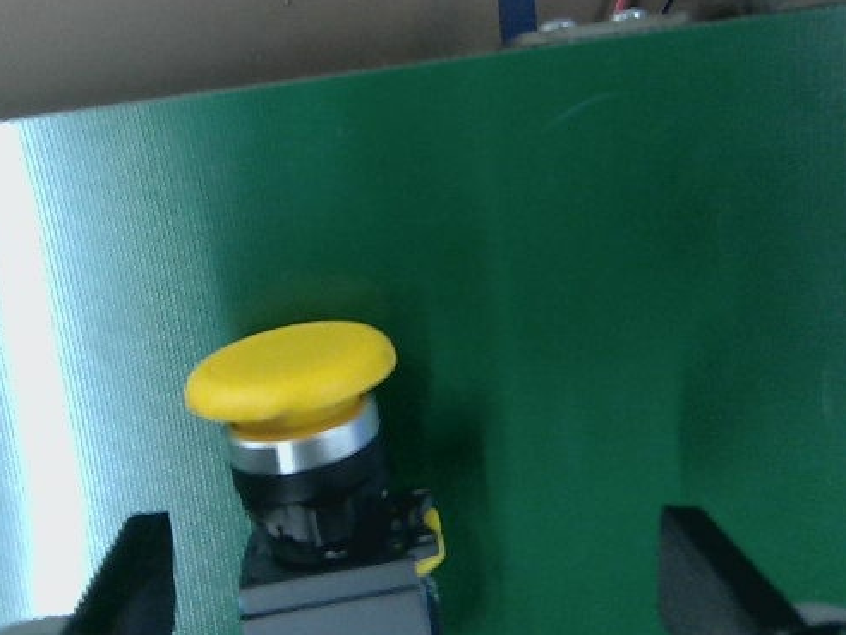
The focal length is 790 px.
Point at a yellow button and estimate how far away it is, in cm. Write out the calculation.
Pixel: (289, 381)
Edges: (185, 401), (395, 363)
Span in pixels = √((395 − 185)² + (401 − 363)²) = 213 px
Real span ≈ 4.0 cm
Depth = focal length × real span / span in pixels = 790 × 4.0 / 213 = 14.8 cm
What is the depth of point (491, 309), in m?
0.165
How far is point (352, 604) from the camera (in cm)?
14.4
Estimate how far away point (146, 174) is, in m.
0.162
